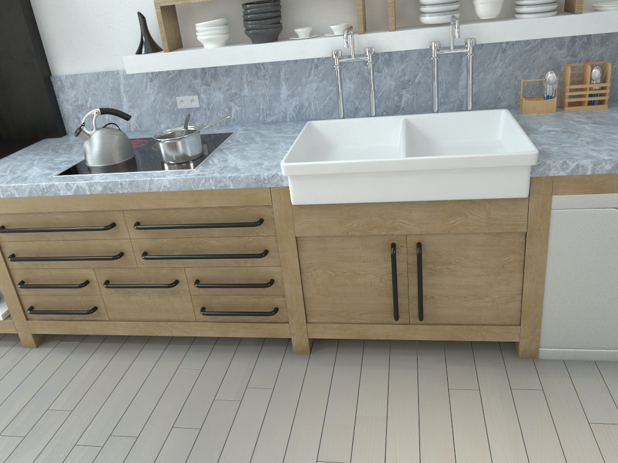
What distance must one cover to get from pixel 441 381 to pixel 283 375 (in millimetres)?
732

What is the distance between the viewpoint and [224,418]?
2331 millimetres

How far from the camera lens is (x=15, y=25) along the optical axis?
10.2ft

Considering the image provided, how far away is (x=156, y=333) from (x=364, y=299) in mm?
1110

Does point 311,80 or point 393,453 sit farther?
point 311,80

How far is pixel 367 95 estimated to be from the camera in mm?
3017

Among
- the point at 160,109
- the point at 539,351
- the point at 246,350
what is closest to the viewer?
the point at 539,351

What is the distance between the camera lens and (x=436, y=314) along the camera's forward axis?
247 centimetres

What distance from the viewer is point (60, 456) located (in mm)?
2230

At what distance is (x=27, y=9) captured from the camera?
3106 mm

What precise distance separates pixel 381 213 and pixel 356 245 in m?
0.20

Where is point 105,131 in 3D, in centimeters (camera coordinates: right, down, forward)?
(-102, -42, 268)

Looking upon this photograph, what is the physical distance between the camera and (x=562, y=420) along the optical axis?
2.13 metres

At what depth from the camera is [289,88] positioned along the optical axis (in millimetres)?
3075

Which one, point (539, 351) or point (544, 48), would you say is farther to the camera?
point (544, 48)

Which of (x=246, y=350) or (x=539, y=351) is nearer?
(x=539, y=351)

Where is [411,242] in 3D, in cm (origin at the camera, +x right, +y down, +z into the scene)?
(45, 12, 234)

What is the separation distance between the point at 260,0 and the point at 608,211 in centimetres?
202

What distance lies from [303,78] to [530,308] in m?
1.70

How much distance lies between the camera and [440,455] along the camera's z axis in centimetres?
204

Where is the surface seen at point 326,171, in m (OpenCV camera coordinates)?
(0.07, -0.18, 2.20)

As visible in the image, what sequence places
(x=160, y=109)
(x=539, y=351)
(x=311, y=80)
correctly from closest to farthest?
1. (x=539, y=351)
2. (x=311, y=80)
3. (x=160, y=109)

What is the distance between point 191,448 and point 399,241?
1230mm
